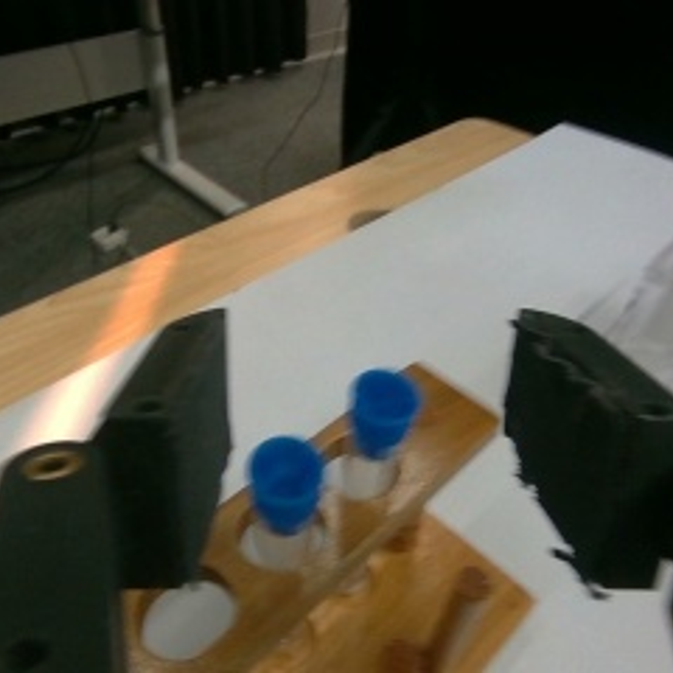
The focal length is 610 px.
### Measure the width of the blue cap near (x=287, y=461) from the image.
14 mm.

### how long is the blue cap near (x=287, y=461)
21 mm.

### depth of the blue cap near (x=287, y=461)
128 mm.

